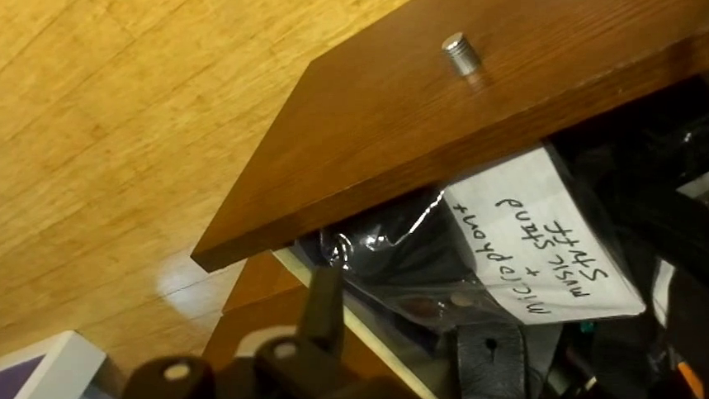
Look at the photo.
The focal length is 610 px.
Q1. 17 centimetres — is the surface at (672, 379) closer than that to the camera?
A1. No

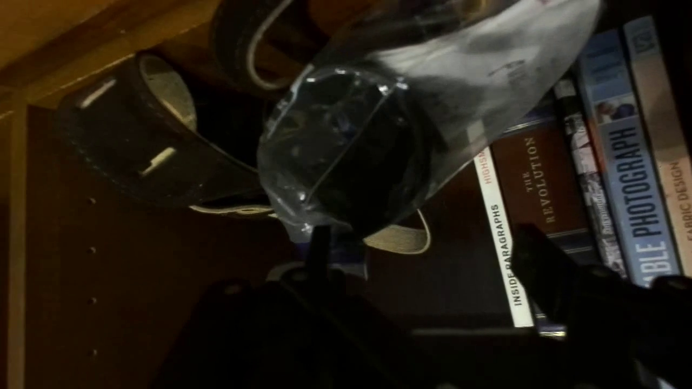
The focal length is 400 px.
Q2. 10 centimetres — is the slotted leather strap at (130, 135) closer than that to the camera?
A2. No

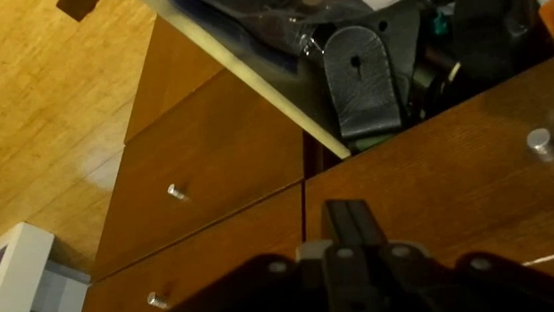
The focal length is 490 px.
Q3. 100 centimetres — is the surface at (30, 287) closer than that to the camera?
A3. No

